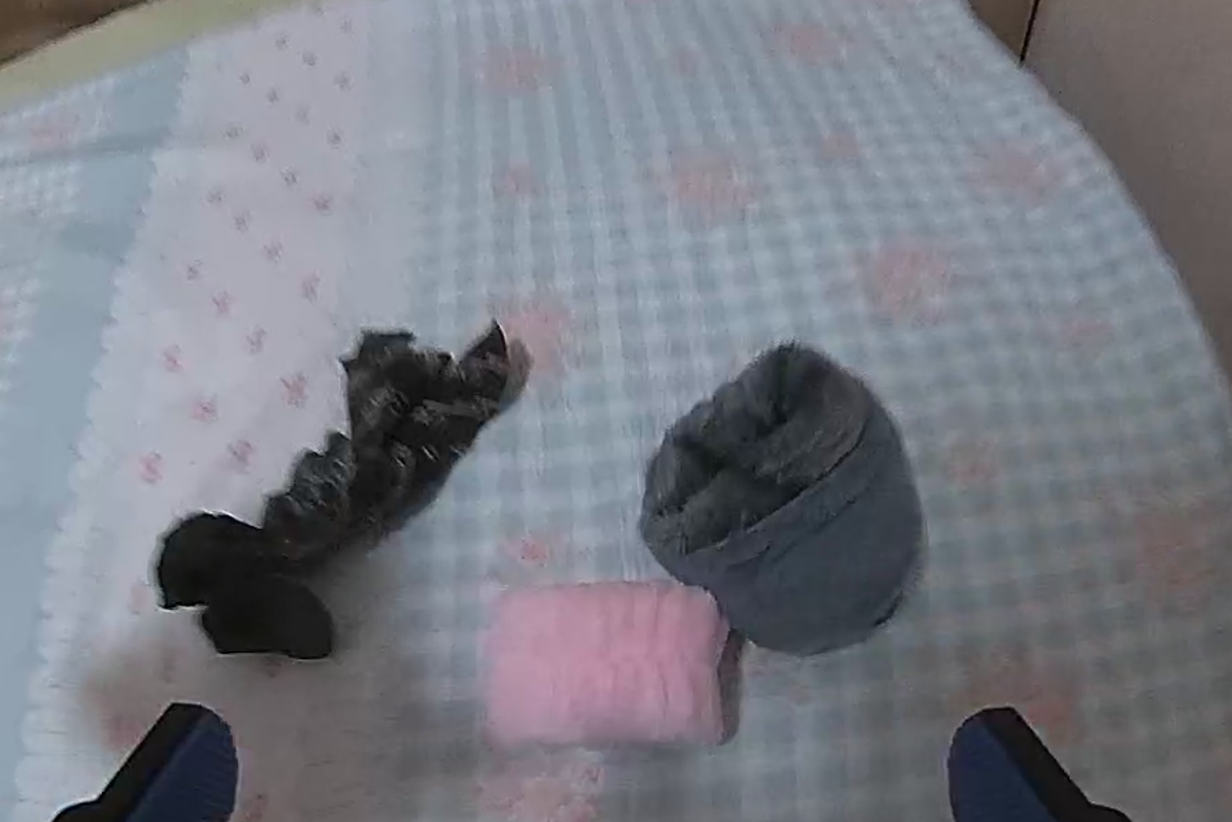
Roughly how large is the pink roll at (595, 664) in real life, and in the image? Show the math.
Real size ≈ 7.3 cm
Edges: (483, 664), (719, 664)
Size in the image = 719 - 483 = 236 px
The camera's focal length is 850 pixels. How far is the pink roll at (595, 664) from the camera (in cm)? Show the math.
Depth = focal length · real size / size in the image = 850 · 7.3 / 236 = 26.3 cm
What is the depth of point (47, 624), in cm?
31.6
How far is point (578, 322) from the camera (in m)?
0.355
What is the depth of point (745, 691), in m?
0.272
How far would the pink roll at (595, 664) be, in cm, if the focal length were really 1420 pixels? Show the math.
Depth = focal length · real size / size in the image = 1420 · 7.3 / 236 = 43.9 cm
